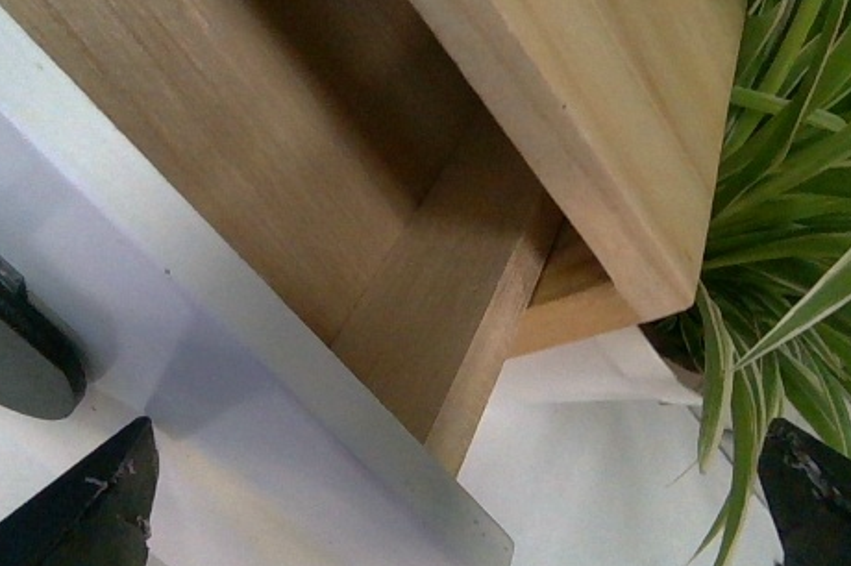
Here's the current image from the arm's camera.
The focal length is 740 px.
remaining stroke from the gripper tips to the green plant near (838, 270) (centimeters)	7.6
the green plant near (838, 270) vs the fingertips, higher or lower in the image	higher
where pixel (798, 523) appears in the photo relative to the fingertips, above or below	below
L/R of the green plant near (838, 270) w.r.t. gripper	right
